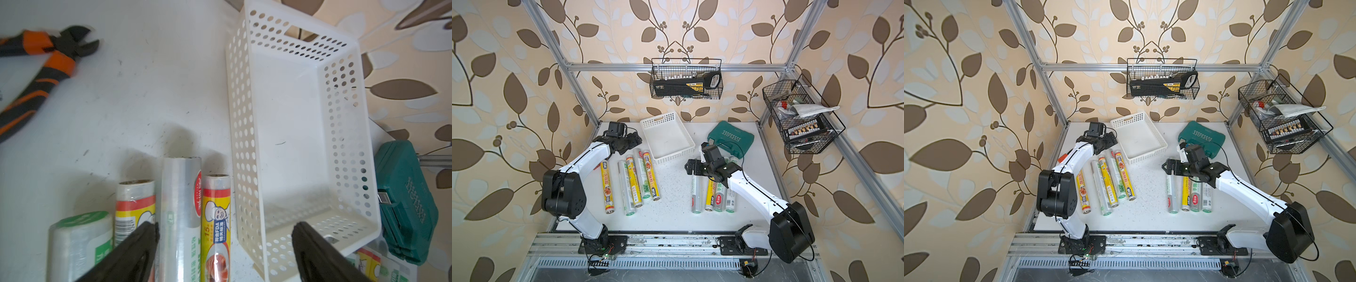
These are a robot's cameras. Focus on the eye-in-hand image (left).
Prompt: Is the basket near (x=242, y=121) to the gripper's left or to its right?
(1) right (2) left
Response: (1) right

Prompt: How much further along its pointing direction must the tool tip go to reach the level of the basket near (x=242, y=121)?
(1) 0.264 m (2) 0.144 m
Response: (2) 0.144 m

